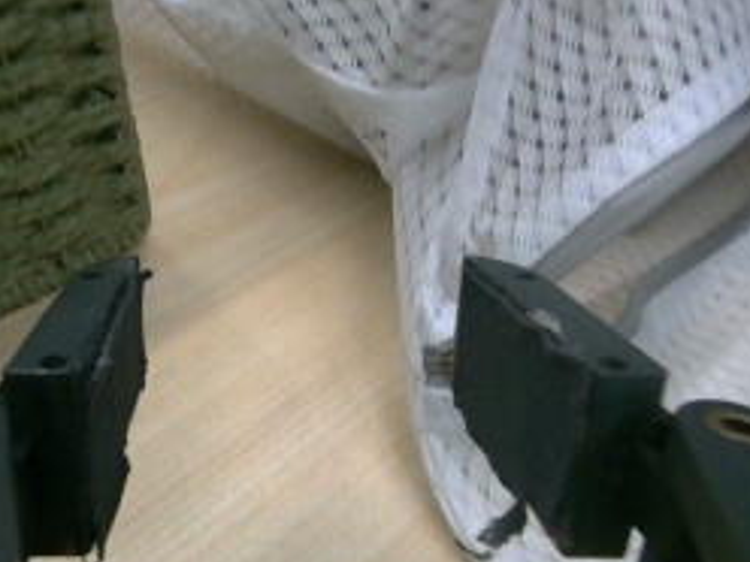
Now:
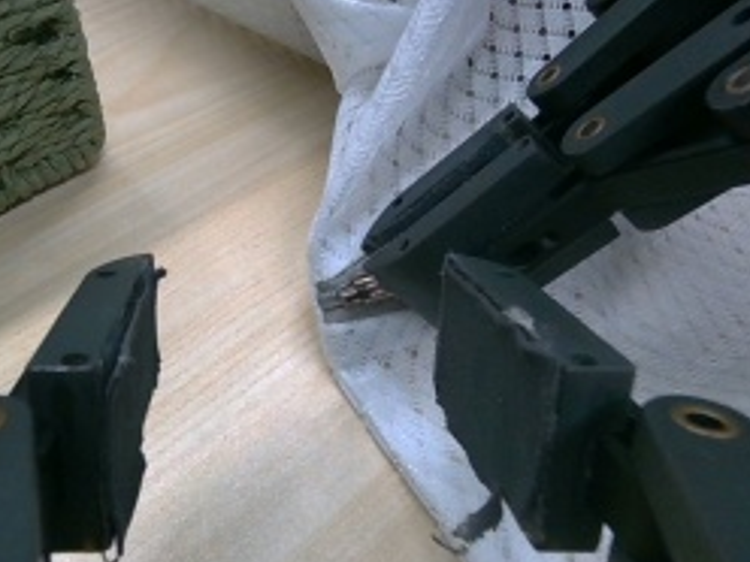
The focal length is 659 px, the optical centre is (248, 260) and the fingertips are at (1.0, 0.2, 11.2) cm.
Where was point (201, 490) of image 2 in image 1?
[243, 545]
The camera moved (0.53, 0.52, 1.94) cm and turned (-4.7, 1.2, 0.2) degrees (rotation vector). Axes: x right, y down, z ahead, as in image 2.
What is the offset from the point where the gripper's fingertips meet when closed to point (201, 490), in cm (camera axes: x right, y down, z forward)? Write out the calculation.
In image 1: (243, 545)
Lens distortion: small
With the camera's turn undone = (243, 545) rotated by (4.7, -1.2, -0.2) degrees = (230, 483)
Disparity in x = 230 - 201 = 29 px
Pixels from centre = 230 - 248 = -18 px
Depth = (focal length * move right - pixels from centre * move ahead) / disparity = (659 * 0.53 - (-18) * 1.94) / 29 = (349.27 - (-34.92)) / 29 = 384.19 / 29 = 13.2 cm
Right of the camera = (x - centre x) * depth / focal length = (201 - 248) * 13.2 / 659 = -0.9 cm
Down from the camera = (y - centre y) * depth / focal length = (490 - 260) * 13.2 / 659 = 4.6 cm
From the fingertips = (right, down, depth) - fingertips = (-0.9, 4.6, 13.2) - (1.0, 0.2, 11.2) = (-1.9, 4.4, 2.0) cm
Would the fingertips close on that exact spot? no
